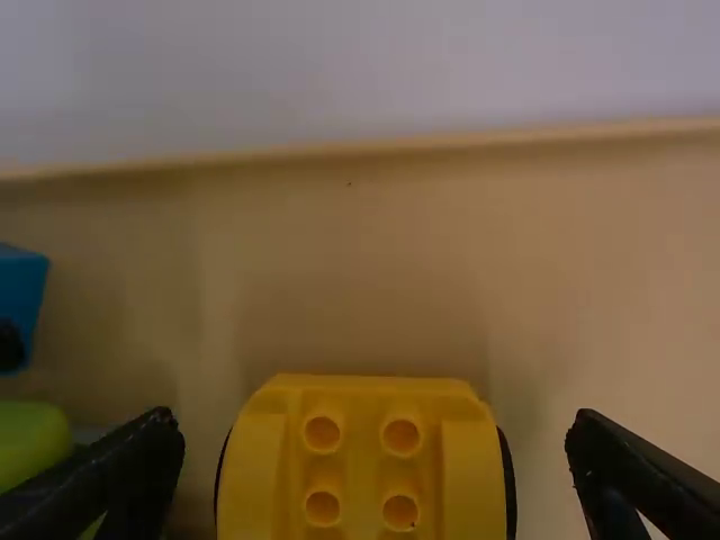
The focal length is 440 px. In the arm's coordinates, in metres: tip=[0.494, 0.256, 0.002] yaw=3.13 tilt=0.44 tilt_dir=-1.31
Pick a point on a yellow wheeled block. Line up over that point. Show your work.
Yellow wheeled block: at (362, 466)
Spot straight below the gripper: (371, 433)
Offset right in the image ≈ -0.001 m
Offset up in the image ≈ -0.005 m
Image right, in the arm's axes = (cos(yaw), sin(yaw)) = (cos(3.13), sin(3.13)) = (-1.000, 0.012)
Image up, in the arm's axes = (-sin(yaw), cos(yaw)) = (-0.012, -1.000)
Move = offset right × image right + offset up × image up = -0.001 × (-1.000, 0.012) + (-0.005) × (-0.012, -1.000) = (0.001, 0.005) m
Goal = tip + move = (0.494, 0.256) + (0.001, 0.005) = (0.495, 0.261) m
Distance to move = √(0.001² + 0.005²) = 0.005 m
Lined up already (within 0.02 m)? 0.005 < 0.02, so yes
